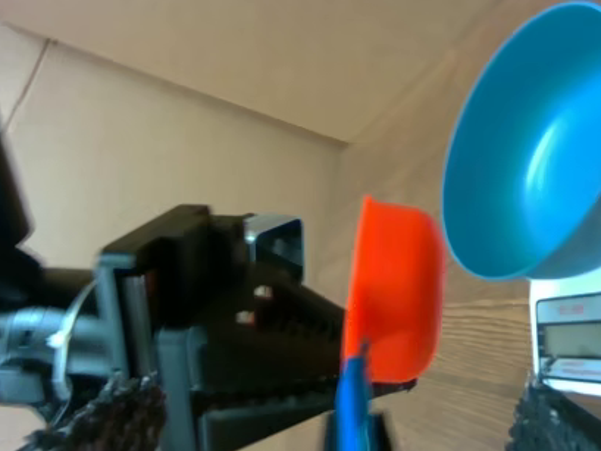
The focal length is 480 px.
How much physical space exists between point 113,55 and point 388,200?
0.564 m

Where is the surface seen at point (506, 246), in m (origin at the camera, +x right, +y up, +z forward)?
(0.145, -0.014, 0.324)

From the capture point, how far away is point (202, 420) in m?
0.158

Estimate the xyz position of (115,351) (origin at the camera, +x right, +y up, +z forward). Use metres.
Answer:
(-0.059, -0.040, 0.158)

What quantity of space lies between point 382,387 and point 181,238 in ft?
0.281

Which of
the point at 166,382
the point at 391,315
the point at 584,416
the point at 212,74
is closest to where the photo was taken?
the point at 584,416

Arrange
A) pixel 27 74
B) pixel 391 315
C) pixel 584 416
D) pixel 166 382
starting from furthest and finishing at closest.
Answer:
pixel 27 74 → pixel 166 382 → pixel 391 315 → pixel 584 416

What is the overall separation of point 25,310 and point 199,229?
0.067 metres

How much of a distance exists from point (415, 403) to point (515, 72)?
0.355m

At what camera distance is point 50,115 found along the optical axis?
946 millimetres

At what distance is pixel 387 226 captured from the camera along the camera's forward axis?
0.143 m

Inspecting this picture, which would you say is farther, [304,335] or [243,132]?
[243,132]

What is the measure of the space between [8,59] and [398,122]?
72.9cm

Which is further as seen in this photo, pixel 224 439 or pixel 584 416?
pixel 224 439

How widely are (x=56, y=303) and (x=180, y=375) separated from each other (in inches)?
2.28

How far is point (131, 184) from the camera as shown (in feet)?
3.192

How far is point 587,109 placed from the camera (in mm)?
304

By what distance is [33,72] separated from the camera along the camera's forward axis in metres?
0.939

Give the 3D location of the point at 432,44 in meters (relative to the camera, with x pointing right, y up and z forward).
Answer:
(0.186, 0.253, 0.655)

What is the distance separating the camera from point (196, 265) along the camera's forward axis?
0.578 ft

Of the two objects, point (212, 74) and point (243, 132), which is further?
point (243, 132)

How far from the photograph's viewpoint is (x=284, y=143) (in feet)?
3.389

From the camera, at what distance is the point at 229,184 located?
1.010 meters
